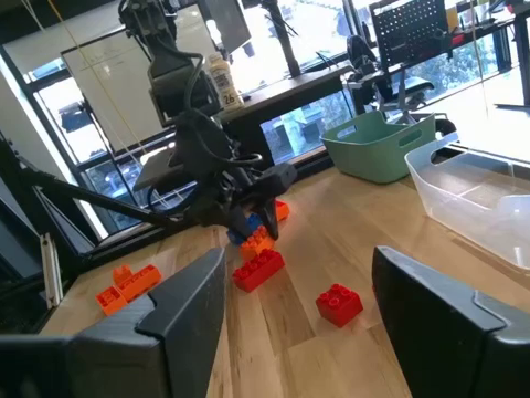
Prompt: How much farther forward along the approach axis is the white bin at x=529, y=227 than the fingertips, in inches?
Response: Approx. 6.7 inches

Prompt: Relative to the TCP, is the white bin off to the right? Write 1 for yes and 0 for no.
Response: 1

Prompt: For alignment with the red block at x=340, y=307, how should the TCP move sideways and vertically in the tool frame, in inches?
Response: 2.2 inches to the right; 6.2 inches down

Prompt: What distance along the pointing axis separates the jaws from the red block at x=340, y=307, in inches?
Response: Approx. 7.3 inches

